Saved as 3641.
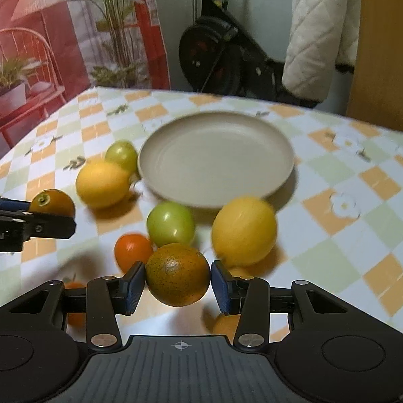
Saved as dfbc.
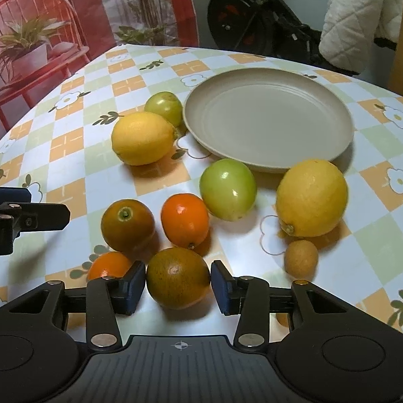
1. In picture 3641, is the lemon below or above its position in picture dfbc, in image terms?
below
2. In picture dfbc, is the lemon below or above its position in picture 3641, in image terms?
above
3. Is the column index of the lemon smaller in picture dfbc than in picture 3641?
yes
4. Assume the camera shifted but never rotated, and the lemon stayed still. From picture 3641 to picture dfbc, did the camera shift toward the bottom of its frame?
yes
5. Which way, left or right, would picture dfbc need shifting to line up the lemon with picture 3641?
right
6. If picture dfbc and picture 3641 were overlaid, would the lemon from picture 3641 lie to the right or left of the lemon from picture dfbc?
right
